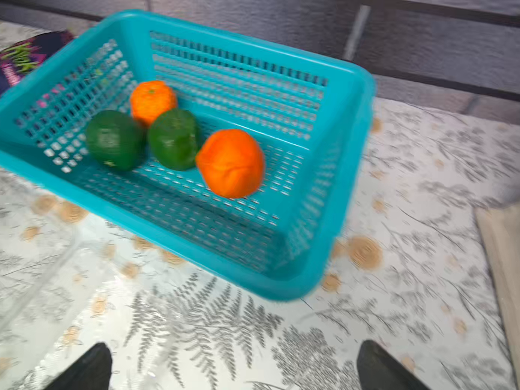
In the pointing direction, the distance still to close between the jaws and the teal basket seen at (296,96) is 287 millimeters.
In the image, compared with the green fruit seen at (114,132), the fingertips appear lower.
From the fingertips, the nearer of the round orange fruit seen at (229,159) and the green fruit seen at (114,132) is the round orange fruit.
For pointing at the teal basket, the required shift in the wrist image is up.
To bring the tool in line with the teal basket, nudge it right.
